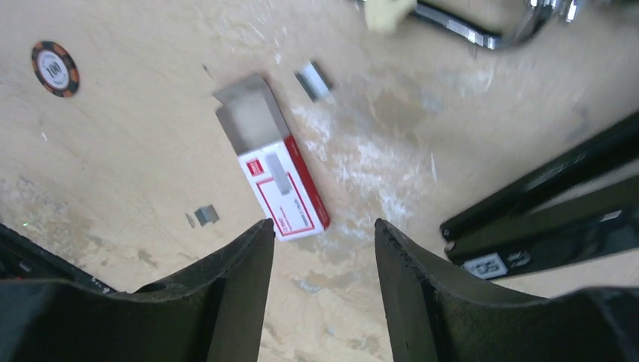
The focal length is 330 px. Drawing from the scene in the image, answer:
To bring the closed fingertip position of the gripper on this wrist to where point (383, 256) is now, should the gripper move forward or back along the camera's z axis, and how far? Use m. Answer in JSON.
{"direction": "back", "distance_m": 0.023}

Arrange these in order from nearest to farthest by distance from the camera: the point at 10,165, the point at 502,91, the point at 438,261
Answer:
the point at 438,261 → the point at 502,91 → the point at 10,165

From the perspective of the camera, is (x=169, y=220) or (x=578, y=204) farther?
(x=169, y=220)

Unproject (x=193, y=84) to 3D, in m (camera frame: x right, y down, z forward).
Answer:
(-0.089, -0.068, 0.218)

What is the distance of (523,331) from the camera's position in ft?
0.140

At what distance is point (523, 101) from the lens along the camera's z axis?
17.1 centimetres

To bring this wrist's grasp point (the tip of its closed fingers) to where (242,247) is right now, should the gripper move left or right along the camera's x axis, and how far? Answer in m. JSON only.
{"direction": "left", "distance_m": 0.025}

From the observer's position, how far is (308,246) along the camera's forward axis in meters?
0.249

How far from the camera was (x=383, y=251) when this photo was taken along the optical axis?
126 millimetres

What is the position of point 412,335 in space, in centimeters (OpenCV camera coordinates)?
(2.3, 3.9, 8.5)

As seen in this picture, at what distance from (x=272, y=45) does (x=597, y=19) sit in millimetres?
163

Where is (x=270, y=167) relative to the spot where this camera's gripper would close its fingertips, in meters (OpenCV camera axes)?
(-0.034, -0.038, 0.063)

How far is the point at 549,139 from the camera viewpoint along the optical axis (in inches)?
6.88

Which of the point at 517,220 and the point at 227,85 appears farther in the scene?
the point at 227,85

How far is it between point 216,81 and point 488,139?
171 mm

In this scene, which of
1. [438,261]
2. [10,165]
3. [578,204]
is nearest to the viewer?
[438,261]

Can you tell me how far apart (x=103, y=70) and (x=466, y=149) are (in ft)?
0.832

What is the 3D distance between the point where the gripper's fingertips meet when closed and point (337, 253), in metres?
0.099

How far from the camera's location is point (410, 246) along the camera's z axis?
106mm

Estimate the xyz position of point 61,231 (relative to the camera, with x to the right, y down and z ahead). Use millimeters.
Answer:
(-267, 46, 326)

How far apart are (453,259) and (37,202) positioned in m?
0.380

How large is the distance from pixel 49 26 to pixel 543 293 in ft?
1.269

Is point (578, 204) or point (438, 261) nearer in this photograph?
point (438, 261)

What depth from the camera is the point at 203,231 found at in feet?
0.892

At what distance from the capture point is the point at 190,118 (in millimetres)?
230

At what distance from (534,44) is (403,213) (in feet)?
0.383

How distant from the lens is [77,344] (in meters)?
0.037
